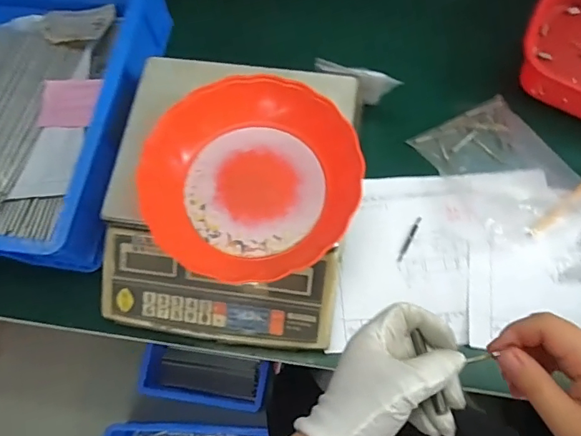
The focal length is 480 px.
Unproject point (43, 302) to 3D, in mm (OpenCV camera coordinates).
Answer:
(-345, 119, 668)

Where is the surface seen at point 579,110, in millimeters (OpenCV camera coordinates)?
(362, -135, 597)

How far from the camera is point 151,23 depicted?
2.097ft

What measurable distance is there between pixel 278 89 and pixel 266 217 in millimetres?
128

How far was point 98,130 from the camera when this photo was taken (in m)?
0.548

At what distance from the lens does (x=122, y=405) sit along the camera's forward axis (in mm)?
1463

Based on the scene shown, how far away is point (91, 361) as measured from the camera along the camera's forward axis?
1454 millimetres

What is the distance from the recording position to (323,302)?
0.503 meters

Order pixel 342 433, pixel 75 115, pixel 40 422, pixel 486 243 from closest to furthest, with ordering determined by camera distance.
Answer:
pixel 342 433 → pixel 486 243 → pixel 75 115 → pixel 40 422

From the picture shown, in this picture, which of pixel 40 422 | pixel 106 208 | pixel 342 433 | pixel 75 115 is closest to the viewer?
pixel 342 433

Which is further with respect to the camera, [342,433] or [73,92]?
[73,92]

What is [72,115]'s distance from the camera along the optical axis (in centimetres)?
63.5

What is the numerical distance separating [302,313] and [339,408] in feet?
0.760

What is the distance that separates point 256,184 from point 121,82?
0.734 feet

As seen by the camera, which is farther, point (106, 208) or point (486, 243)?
point (486, 243)

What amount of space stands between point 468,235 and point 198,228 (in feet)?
1.066

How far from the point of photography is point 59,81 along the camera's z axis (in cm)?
63.4

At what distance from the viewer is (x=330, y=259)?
1.630 feet

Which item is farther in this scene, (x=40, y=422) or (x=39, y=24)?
(x=40, y=422)

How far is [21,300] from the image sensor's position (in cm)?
66.2

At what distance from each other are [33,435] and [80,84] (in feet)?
3.815

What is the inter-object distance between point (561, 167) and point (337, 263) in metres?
0.305

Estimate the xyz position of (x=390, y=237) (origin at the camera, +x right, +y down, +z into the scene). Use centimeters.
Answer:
(12.4, 2.4, 58.4)
